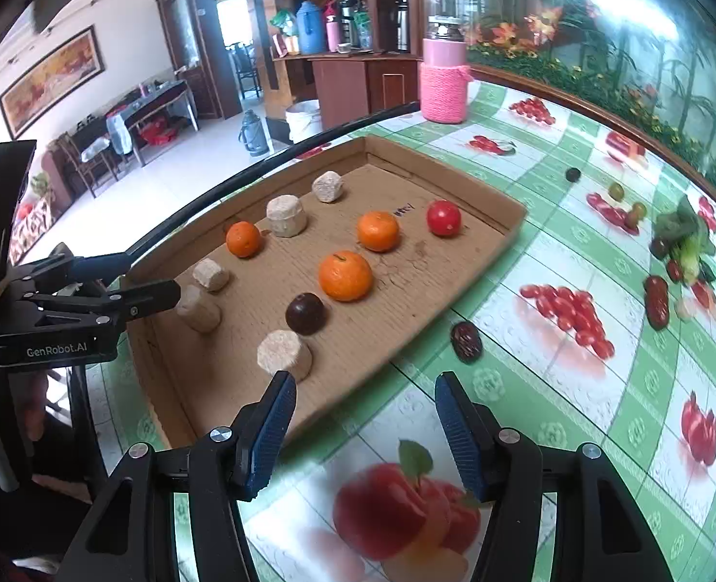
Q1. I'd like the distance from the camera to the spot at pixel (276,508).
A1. About 5.1 in

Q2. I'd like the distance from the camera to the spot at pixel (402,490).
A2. About 5.2 in

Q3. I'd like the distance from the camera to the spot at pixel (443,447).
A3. About 5.7 in

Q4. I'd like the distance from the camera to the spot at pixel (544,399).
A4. About 6.0 in

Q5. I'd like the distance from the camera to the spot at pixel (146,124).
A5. About 105.9 in

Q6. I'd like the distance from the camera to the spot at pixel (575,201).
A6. About 10.8 in

